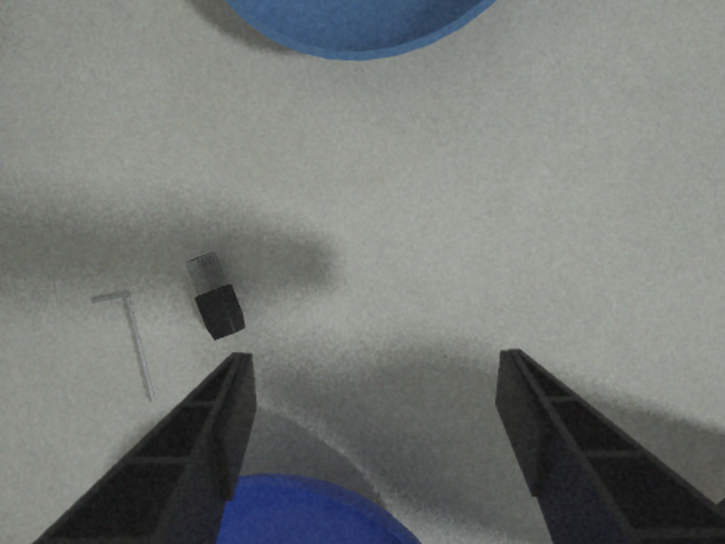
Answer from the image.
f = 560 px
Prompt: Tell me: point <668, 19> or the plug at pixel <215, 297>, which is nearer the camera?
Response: Point <668, 19> is nearer the lens.

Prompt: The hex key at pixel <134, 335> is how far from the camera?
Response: 25.2 centimeters, roughly.

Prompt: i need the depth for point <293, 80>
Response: The camera is 22.2 centimeters from point <293, 80>.

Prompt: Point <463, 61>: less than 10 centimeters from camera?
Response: Nope.

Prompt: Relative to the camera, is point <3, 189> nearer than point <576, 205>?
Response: Nope.

